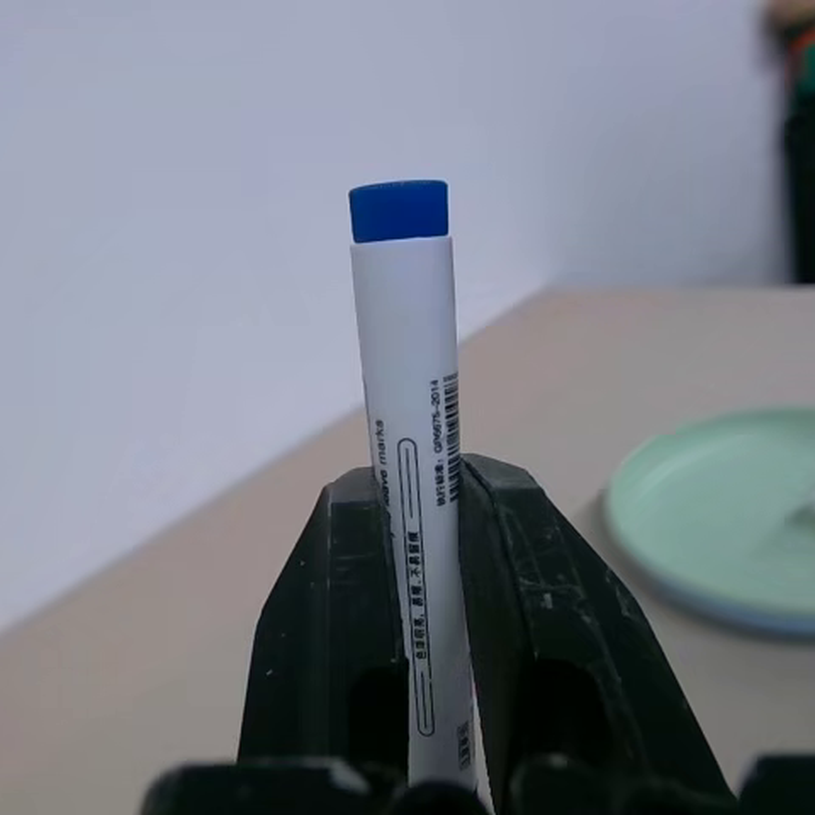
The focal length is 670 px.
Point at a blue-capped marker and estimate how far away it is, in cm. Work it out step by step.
Location: (401, 253)
Endpoints: (380, 487), (459, 483)
Size in pixels = sqrt((459 - 380)^2 + (487 - 483)^2) = 79 px
Real size: about 1.0 cm
Depth = focal length * real size / size in pixels = 670 * 1.0 / 79 = 8.5 cm
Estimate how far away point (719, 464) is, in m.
0.441
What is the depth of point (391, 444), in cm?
8.7
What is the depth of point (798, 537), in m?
0.364
